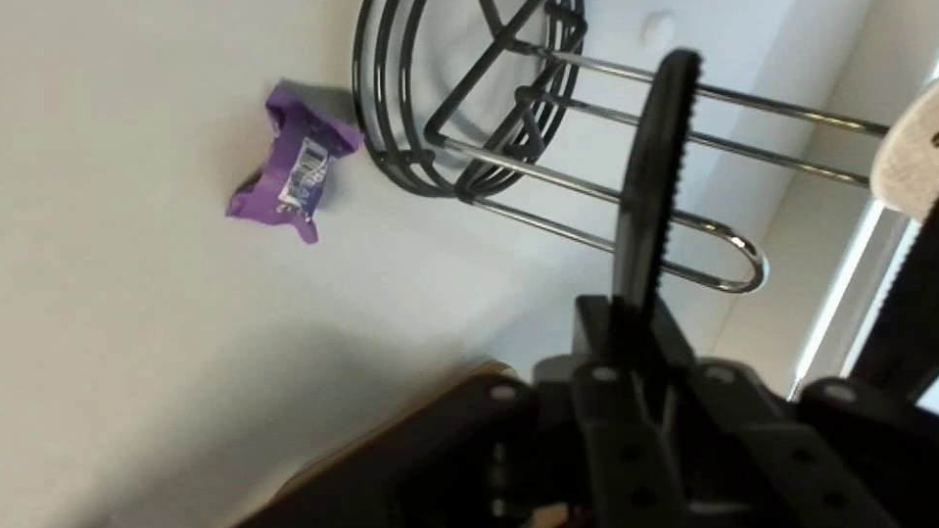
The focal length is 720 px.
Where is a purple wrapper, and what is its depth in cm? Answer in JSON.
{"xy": [275, 200], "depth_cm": 32.9}
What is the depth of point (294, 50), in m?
0.330
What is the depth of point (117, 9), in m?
0.265
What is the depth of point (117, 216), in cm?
29.3
